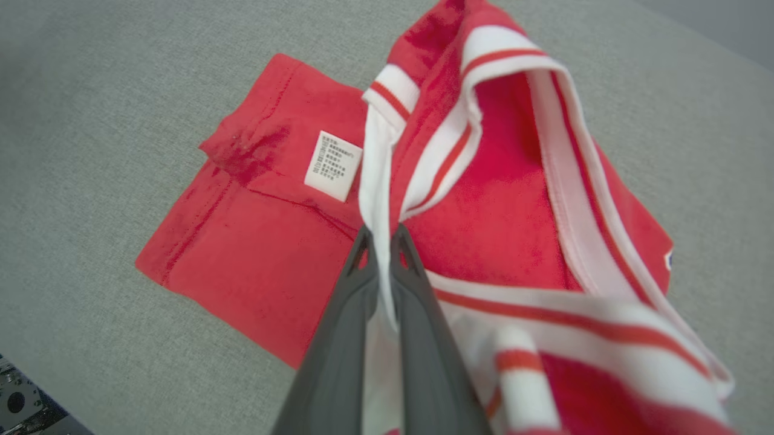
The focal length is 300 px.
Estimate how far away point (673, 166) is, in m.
0.189
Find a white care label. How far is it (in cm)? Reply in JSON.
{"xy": [332, 164], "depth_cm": 16.4}
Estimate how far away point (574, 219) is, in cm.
16.4
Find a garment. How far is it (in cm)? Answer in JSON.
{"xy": [254, 241], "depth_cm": 16.8}
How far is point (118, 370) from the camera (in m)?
0.161
